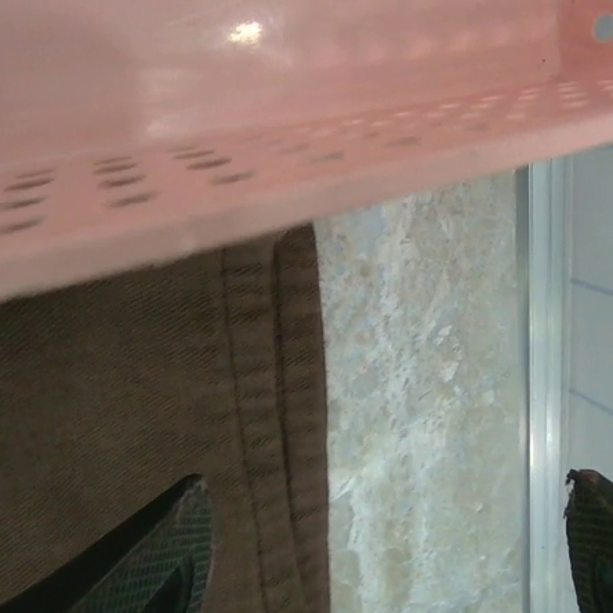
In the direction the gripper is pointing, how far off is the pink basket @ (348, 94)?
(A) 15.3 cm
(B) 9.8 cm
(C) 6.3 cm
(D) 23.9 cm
B
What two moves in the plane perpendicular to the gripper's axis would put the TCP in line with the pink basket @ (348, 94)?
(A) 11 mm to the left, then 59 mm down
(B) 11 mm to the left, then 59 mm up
B
